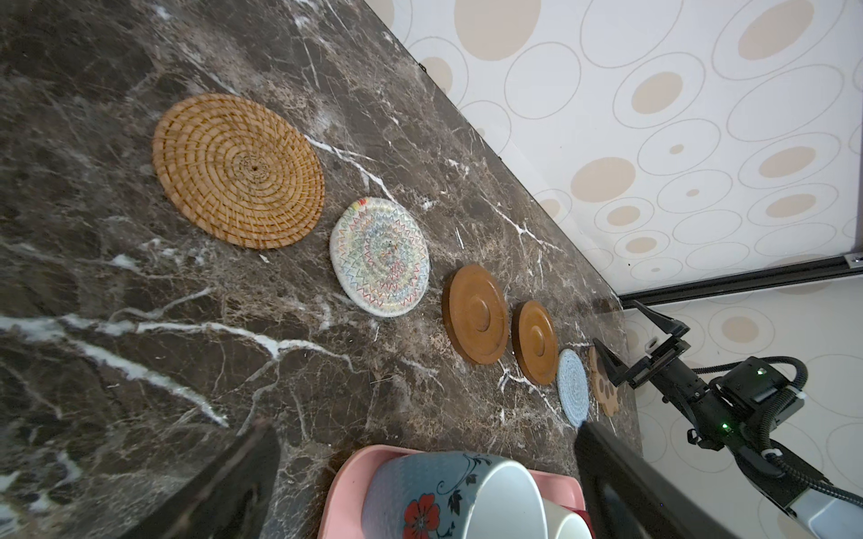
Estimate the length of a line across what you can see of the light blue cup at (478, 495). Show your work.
Actual size ≈ 11.6 cm
Edge pixels: (366, 495), (540, 495)
Size in pixels = 540 - 366 = 174 px
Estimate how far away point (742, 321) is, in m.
0.685
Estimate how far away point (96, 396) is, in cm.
14.4
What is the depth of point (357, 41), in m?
0.328
